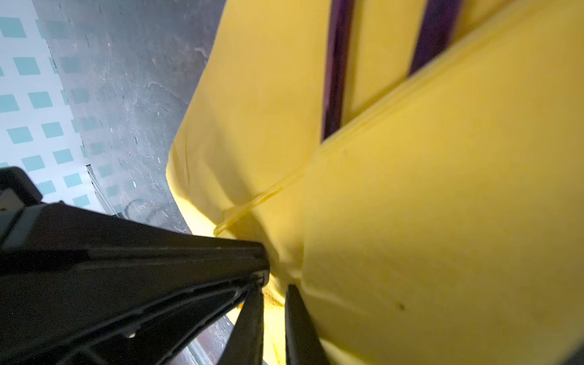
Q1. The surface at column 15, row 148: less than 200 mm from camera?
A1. No

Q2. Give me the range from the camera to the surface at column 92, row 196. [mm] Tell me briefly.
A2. 563 mm or so.

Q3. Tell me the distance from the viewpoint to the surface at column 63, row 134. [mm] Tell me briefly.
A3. About 471 mm.

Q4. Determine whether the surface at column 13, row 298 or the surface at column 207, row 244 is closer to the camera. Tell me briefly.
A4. The surface at column 13, row 298, I think.

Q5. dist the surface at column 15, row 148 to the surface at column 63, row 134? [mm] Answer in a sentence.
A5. It comes to 79 mm.

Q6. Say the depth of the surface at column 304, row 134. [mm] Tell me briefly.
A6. Roughly 65 mm.

